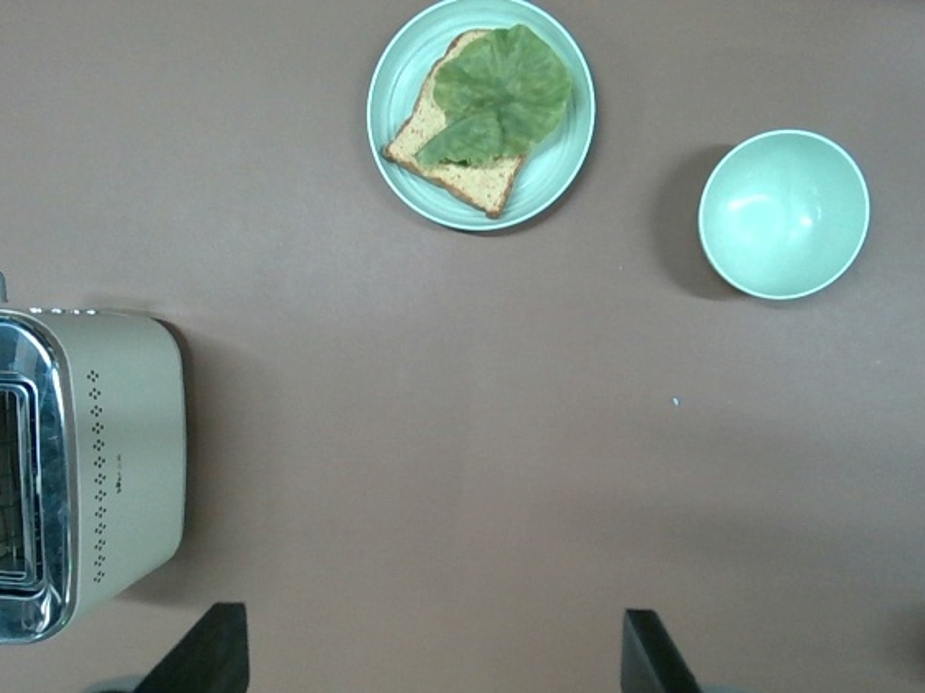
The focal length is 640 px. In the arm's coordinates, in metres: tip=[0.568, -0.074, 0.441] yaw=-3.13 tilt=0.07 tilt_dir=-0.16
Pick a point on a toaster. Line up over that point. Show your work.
Toaster: pixel (63, 399)
Where the gripper would land: (500, 432)
Offset right in the picture ≈ -0.305 m
Offset up in the picture ≈ 0.047 m
Picture right, in the arm's axes = (cos(yaw), sin(yaw)) = (cos(-3.13), sin(-3.13)) = (-1.000, -0.012)
Picture up, in the arm's axes = (-sin(yaw), cos(yaw)) = (0.012, -1.000)
Move = offset right × picture right + offset up × picture up = -0.305 × (-1.000, -0.012) + 0.047 × (0.012, -1.000) = (0.306, -0.043) m
New position = tip + move = (0.568, -0.074) + (0.306, -0.043) = (0.874, -0.117) m
Length of the move = √(0.306² + (-0.043)²) = 0.309 m
Lined up before moving (within 0.02 m)? 0.309 ≥ 0.02, so no
